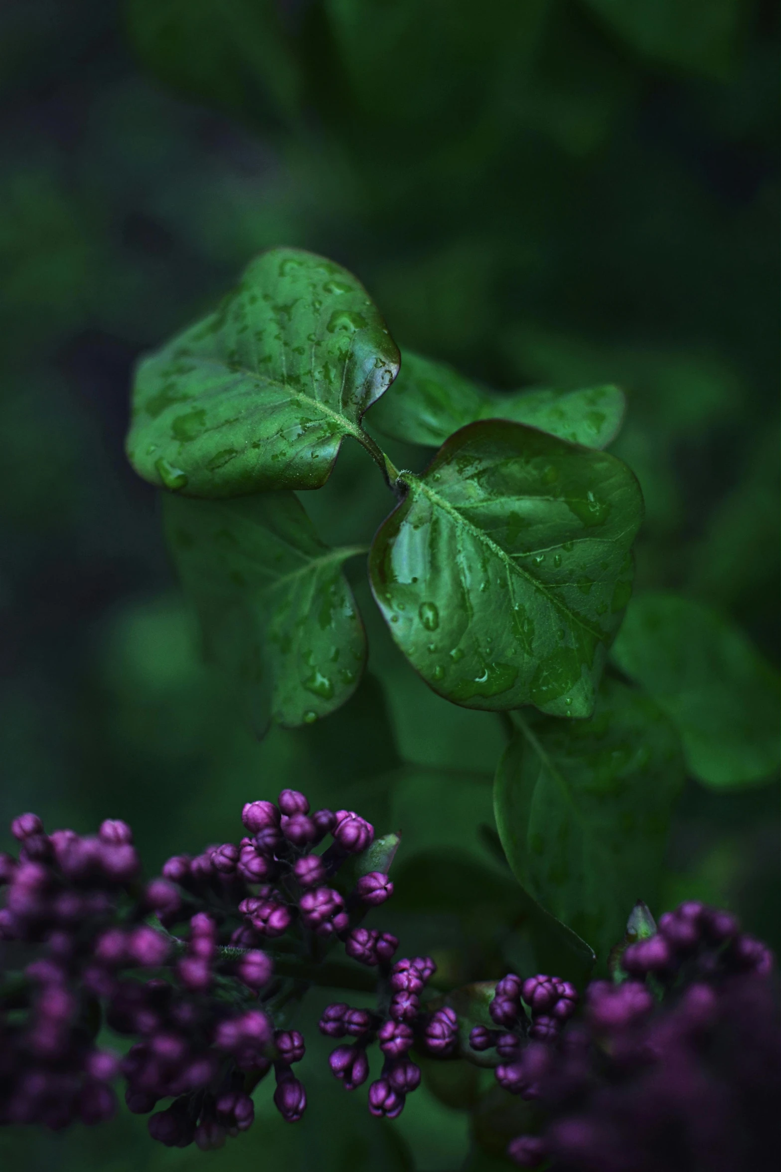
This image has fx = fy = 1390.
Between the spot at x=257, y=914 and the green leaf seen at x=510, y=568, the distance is 0.064 m.
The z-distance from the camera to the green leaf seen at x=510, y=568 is 0.210 m.
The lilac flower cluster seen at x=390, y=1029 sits 0.207 m from the camera.
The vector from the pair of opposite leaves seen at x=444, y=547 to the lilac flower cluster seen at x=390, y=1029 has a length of 0.072 m.
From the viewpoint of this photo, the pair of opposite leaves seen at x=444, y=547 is 0.208 m away.
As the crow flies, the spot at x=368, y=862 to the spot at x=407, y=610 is 0.041 m.
